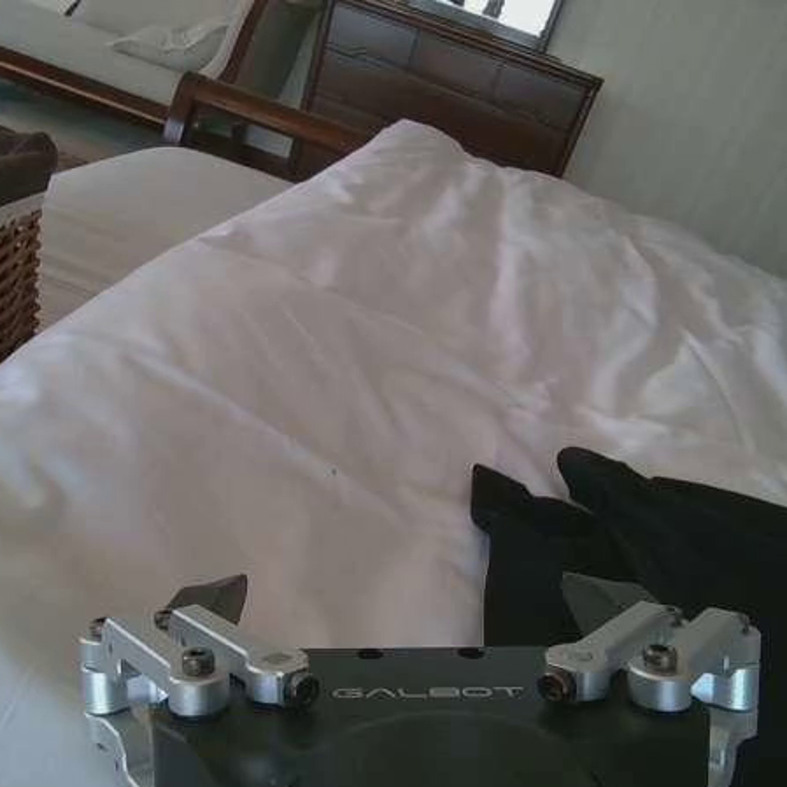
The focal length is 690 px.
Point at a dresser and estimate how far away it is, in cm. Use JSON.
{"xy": [391, 62], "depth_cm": 279.0}
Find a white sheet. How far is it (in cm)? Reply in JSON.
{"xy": [274, 407], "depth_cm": 33.9}
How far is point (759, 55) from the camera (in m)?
2.98
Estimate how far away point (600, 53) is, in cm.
306.5
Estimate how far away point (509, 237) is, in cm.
89.5
